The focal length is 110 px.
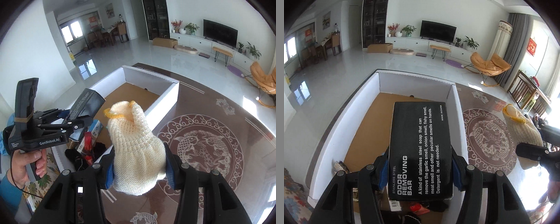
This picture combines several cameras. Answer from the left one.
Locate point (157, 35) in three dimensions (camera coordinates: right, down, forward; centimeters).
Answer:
(56.0, -256.8, 251.2)

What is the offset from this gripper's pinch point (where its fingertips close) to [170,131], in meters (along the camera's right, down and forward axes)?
(0.108, 0.008, 0.226)

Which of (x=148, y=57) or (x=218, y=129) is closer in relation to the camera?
(x=218, y=129)

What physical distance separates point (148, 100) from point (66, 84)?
6.968 feet

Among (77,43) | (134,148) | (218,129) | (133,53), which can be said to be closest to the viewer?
(134,148)

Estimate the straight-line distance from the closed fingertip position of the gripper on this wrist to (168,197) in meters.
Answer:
0.225

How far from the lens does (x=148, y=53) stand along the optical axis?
2.213 m

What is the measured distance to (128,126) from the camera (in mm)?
124

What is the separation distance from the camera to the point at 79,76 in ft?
7.055

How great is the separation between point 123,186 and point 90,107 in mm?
180

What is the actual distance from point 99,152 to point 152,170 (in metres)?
0.296

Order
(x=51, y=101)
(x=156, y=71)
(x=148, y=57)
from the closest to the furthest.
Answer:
(x=156, y=71)
(x=51, y=101)
(x=148, y=57)

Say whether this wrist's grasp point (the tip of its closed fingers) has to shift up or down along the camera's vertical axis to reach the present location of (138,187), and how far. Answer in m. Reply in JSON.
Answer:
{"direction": "down", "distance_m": 0.024}

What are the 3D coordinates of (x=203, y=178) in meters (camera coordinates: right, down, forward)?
(0.051, 0.048, 0.063)

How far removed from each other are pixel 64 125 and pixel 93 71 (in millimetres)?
2423

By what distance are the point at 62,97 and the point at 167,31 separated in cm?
320.1

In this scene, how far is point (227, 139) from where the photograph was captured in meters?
0.289

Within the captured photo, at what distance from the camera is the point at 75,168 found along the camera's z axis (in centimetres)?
28.4

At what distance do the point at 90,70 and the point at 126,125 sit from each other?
2.642 meters

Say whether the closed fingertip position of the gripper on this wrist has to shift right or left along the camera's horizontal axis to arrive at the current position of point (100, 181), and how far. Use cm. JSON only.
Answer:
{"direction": "left", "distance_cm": 3.0}

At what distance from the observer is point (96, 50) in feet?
11.527

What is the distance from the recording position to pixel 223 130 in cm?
31.1

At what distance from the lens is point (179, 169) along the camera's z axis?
0.239 feet

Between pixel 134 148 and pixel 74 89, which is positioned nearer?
pixel 134 148

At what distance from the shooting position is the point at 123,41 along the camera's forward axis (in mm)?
3483

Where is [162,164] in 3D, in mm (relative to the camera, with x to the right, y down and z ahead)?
(21, 42, 91)

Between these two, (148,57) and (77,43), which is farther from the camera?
(77,43)
